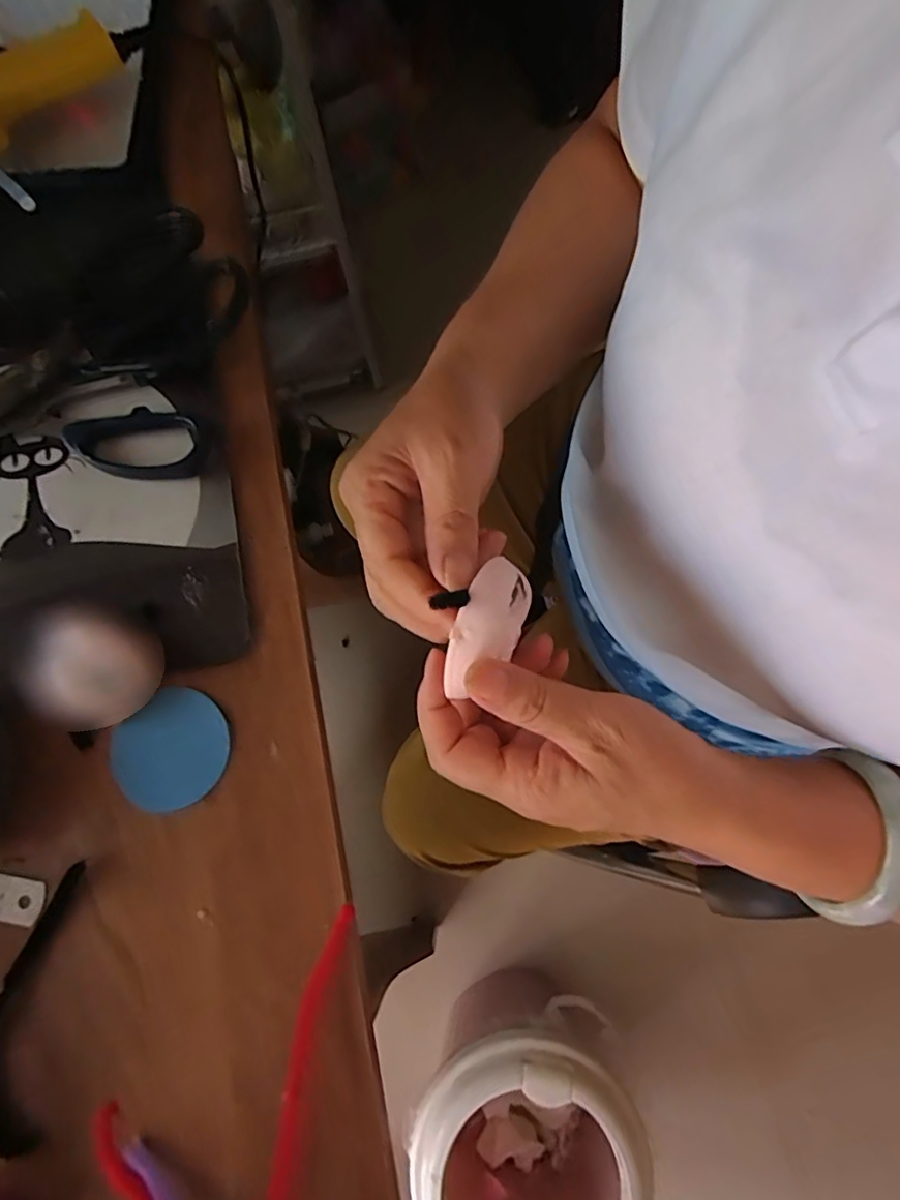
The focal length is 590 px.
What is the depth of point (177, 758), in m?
0.286
